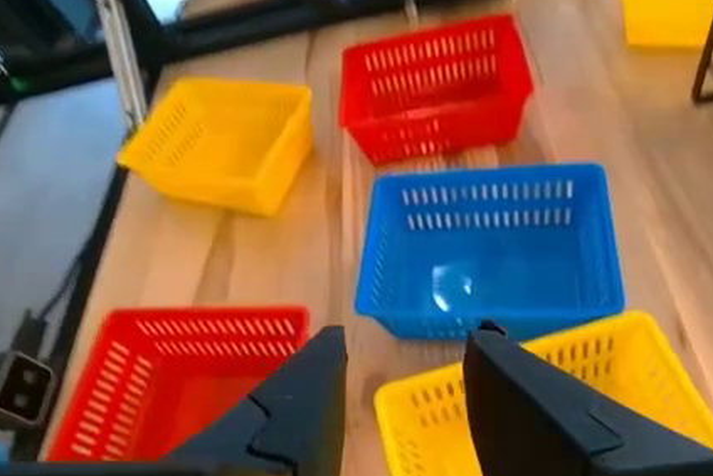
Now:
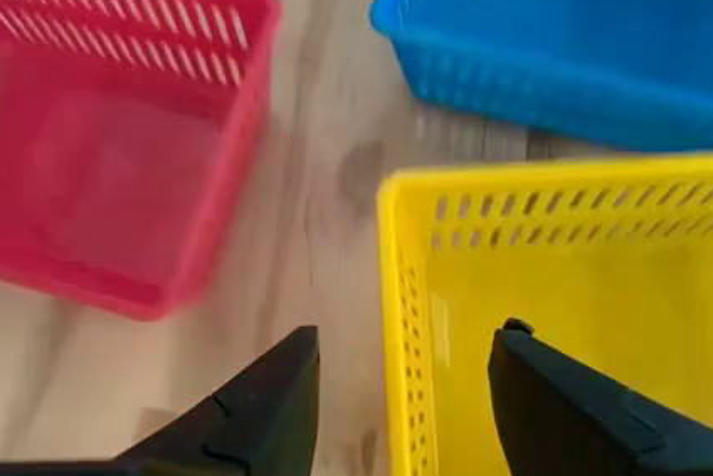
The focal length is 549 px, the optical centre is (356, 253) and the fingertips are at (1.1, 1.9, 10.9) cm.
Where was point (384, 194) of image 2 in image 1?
[377, 396]
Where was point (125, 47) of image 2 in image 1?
[227, 348]
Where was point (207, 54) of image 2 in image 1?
[274, 343]
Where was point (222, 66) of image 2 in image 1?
[283, 346]
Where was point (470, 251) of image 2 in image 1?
[445, 424]
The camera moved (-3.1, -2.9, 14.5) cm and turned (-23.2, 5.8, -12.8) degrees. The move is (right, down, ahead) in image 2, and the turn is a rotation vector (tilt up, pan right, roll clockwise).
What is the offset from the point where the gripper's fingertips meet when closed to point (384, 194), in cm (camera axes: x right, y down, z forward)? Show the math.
In image 1: (377, 396)
Lens distortion: small
With the camera's turn undone = (377, 396) rotated by (23.2, -5.8, 12.8) degrees = (314, 167)
Shift in x = 314 - 384 = -70 px
Pixels from centre = 314 - 356 = -42 px
Depth = (focal length · move right - pixels from centre · move ahead) / shift = (549 · (-3.1) - (-42) · 14.5) / (-70) = (-1701.9 - (-609)) / (-70) = -1092.9 / (-70) = 15.6 cm
Right of the camera = (x - centre x) · depth / focal length = (384 - 356) · 15.6 / 549 = 0.8 cm
Down from the camera = (y - centre y) · depth / focal length = (194 - 253) · 15.6 / 549 = -1.7 cm
From the fingertips = (right, down, depth) - fingertips = (0.8, -1.7, 15.6) - (1.1, 1.9, 10.9) = (-0.3, -3.6, 4.7) cm
Is that point where the fingertips would close? no
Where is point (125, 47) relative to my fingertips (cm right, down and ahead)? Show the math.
In image 1: (227, 348)
Lens distortion: small
With the camera's turn undone = (227, 348) rotated by (23.2, -5.8, 12.8) degrees = (169, 84)
Shift in x = 169 - 125 = 44 px
Pixels from centre = 169 - 356 = -187 px
Depth = (focal length · move right - pixels from centre · move ahead) / shift = (549 · (-3.1) - (-187) · 14.5) / 44 = (-1701.9 - (-2711.5)) / 44 = 1009.6 / 44 = 22.9 cm
Right of the camera = (x - centre x) · depth / focal length = (125 - 356) · 22.9 / 549 = -9.6 cm
Down from the camera = (y - centre y) · depth / focal length = (47 - 253) · 22.9 / 549 = -8.6 cm
From the fingertips = (right, down, depth) - fingertips = (-9.6, -8.6, 22.9) - (1.1, 1.9, 10.9) = (-10.7, -10.5, 12.0) cm
Is that point where the fingertips would close? no
